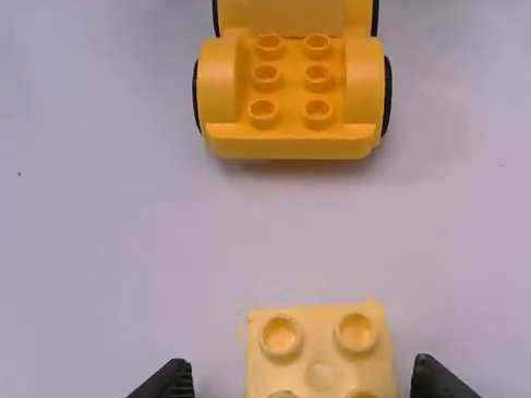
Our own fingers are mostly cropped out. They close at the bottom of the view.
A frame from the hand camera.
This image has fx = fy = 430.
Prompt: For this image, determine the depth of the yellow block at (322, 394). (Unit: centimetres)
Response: 8.6 cm.

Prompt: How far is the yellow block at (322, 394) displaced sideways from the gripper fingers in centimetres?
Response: 0.4 cm right.

